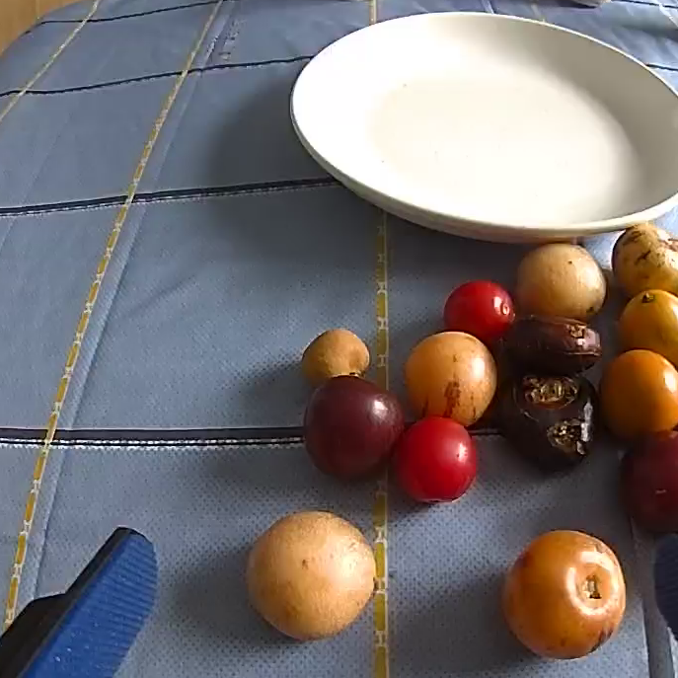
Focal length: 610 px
(1) How wide is the red tomato at [437, 456], so I know how far to open the claw?
Solution: 31 mm
(2) Can you tell how far the white ceramic plate is from the camera?
Solution: 367 mm
(3) nearer the camera? the pale tan round fruit at [311, 567] or the red tomato at [437, 456]
Solution: The pale tan round fruit
